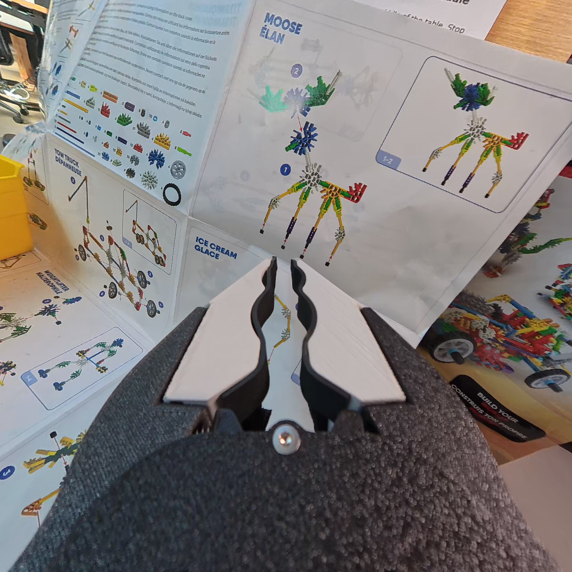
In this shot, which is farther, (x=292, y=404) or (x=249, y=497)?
(x=292, y=404)

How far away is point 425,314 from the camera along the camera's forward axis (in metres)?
0.153

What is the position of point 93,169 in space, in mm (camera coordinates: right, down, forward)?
(-173, -105, 215)

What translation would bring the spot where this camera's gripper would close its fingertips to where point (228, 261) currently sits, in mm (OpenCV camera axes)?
(-44, -4, 34)

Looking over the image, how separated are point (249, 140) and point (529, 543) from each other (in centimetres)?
19.3

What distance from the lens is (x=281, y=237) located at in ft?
0.545

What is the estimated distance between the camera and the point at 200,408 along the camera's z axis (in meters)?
0.062

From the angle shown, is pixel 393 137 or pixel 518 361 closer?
pixel 393 137

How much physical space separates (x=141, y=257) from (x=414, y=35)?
24.6 cm

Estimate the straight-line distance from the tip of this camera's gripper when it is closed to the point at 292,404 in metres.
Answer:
0.111

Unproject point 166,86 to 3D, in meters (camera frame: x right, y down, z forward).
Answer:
(-0.088, -0.147, 0.177)

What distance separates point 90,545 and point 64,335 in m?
0.259

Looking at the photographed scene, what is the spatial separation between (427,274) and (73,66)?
0.352 m

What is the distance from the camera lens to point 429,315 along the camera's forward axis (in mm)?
153

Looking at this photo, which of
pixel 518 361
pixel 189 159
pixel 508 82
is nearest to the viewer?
pixel 508 82

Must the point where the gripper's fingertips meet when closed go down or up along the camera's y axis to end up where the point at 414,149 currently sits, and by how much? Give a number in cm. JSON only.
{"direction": "up", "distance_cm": 6.0}

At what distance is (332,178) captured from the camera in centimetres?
14.6

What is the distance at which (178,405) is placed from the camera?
62 mm

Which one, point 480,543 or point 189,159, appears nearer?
point 480,543

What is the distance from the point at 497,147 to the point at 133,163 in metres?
0.244

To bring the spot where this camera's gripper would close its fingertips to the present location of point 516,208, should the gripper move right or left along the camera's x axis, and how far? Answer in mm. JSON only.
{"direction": "right", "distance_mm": 118}

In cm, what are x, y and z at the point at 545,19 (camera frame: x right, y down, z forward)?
(14.0, -14.4, 12.9)

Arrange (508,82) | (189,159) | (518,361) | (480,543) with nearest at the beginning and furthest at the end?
(480,543)
(508,82)
(189,159)
(518,361)

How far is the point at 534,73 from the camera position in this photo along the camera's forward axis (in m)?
0.110

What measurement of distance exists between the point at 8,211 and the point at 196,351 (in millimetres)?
333

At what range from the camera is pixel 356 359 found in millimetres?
75

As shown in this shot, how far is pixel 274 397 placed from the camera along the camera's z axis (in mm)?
190
